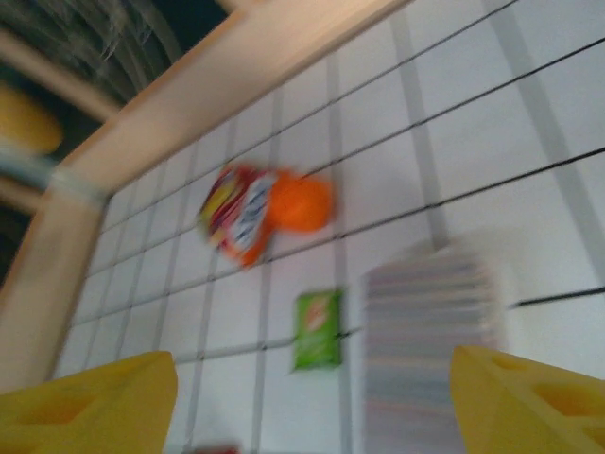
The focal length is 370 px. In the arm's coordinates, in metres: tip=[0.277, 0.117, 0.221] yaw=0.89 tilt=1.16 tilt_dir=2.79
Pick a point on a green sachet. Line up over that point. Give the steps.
Green sachet: pixel (318, 307)
Spot straight below the gripper: (511, 432)
Gap right in the picture ≈ -0.131 m
Gap up in the picture ≈ 0.110 m
Picture right, in the arm's axes = (cos(yaw), sin(yaw)) = (cos(0.89), sin(0.89)) = (0.629, 0.777)
Picture up, in the arm's axes = (-sin(yaw), cos(yaw)) = (-0.777, 0.629)
Move = gap right × picture right + gap up × picture up = -0.131 × (0.629, 0.777) + 0.110 × (-0.777, 0.629) = (-0.168, -0.033) m
New position = tip + move = (0.277, 0.117) + (-0.168, -0.033) = (0.109, 0.084) m
Distance to move = √((-0.168)² + (-0.033)²) = 0.171 m
Lined up before the move (within 0.02 m)? 0.171 ≥ 0.02, so no
